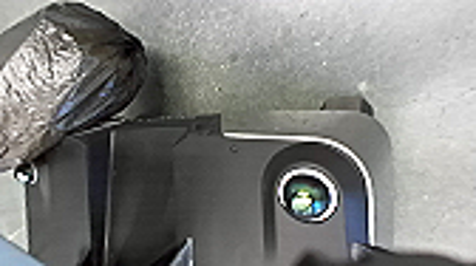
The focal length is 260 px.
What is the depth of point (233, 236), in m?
0.292
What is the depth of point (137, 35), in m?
0.682
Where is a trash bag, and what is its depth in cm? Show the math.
Position in the image: (72, 58)
Endpoints: (24, 22), (83, 128)
Size in the image = sqrt((83 - 24)**2 + (128 - 22)**2) = 121 px
Real size ~ 18.4 cm
Distance from the camera = focal length * real size / size in the image = 260 * 18.4 / 121 = 39.5 cm
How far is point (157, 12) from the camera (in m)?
0.639
